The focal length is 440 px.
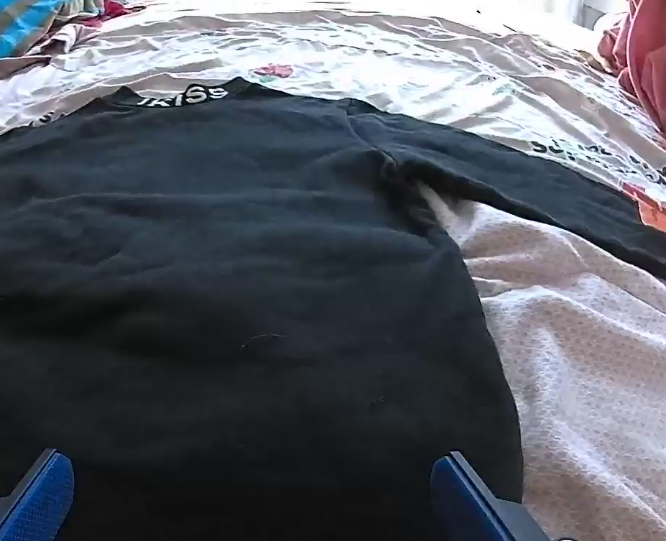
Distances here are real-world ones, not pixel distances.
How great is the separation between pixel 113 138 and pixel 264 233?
22.5 cm

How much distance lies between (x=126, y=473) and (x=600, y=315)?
227 millimetres

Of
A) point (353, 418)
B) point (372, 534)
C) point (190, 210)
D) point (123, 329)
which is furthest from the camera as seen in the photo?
point (190, 210)

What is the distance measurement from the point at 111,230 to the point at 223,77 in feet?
1.13

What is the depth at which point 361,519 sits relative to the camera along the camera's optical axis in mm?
127

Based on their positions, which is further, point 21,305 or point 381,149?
point 381,149

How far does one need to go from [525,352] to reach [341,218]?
0.422 ft

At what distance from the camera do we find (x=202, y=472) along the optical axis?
0.13 meters

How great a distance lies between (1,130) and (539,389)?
593 mm

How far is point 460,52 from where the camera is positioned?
0.64m

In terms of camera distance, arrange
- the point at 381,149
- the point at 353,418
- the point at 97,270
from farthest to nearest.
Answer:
the point at 381,149
the point at 97,270
the point at 353,418

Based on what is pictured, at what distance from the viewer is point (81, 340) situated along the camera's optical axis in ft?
0.56

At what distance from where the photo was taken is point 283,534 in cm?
12.3

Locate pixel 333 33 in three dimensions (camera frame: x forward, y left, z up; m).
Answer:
(0.667, -0.018, 0.399)

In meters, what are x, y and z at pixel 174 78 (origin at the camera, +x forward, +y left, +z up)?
(0.477, 0.179, 0.240)

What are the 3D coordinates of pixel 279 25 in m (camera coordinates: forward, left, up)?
(0.706, 0.076, 0.446)

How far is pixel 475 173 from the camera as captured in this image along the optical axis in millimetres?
318

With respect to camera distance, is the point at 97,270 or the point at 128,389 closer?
the point at 128,389

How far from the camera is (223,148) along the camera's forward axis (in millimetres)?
335

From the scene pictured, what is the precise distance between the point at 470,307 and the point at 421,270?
32mm

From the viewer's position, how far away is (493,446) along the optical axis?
5.64 inches

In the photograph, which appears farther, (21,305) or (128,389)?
(21,305)

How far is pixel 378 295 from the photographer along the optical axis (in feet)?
0.65
